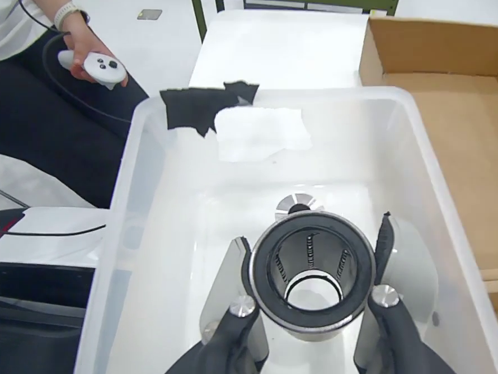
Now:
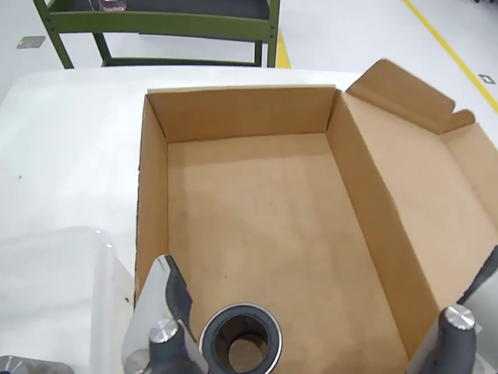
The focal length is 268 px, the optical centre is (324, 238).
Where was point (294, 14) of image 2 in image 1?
out of view
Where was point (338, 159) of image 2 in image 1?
out of view
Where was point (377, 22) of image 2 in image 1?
[474, 5]
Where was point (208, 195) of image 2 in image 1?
hidden
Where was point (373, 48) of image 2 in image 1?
hidden
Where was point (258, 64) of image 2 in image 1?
hidden
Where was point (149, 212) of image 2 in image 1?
hidden
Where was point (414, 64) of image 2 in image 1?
out of view
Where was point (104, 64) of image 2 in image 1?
hidden
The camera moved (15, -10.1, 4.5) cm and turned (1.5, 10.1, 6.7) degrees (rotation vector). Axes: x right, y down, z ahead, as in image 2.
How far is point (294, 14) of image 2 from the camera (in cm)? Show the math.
Match in image 1: out of view, so can't triangulate
Depth ~ 176.6 cm
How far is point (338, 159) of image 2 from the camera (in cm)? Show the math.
Match in image 1: out of view, so can't triangulate
Depth ~ 33.3 cm
